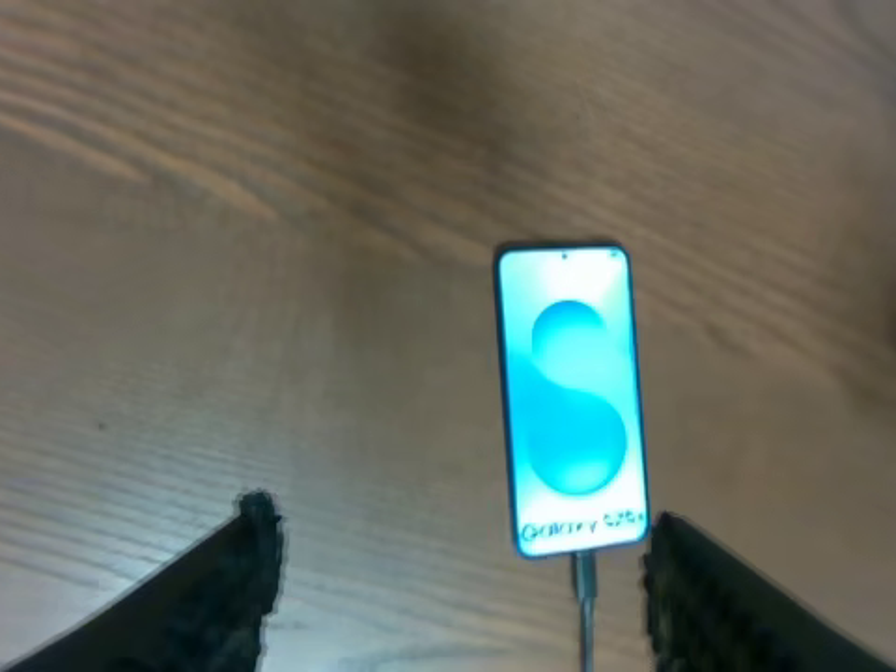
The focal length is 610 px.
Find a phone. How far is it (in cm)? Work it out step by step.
Location: (562, 282)
Edges: (559, 243), (583, 549)
Size in pixels = √((583 − 559)² + (549 − 243)²) = 307 px
Real size ≈ 15.8 cm
Distance = focal length × real size / size in pixels = 610 × 15.8 / 307 = 31.4 cm
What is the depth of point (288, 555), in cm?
28.4
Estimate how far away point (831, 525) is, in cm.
36.0
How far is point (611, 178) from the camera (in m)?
0.34
